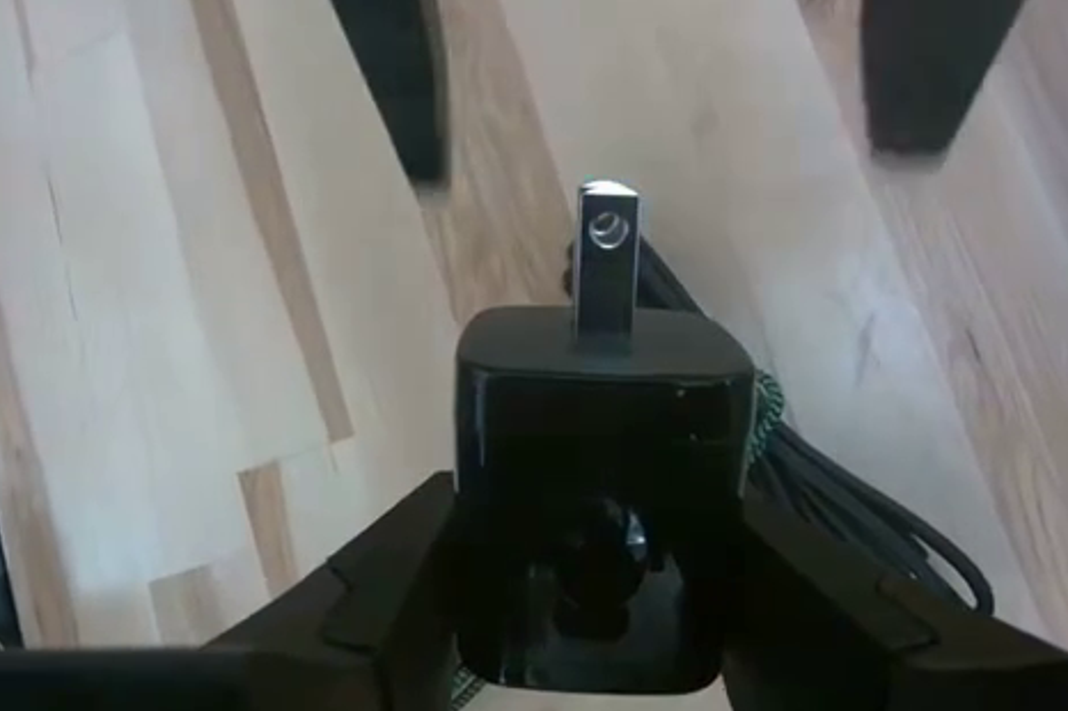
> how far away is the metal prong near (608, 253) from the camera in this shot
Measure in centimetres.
8.2
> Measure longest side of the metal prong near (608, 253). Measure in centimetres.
1.7
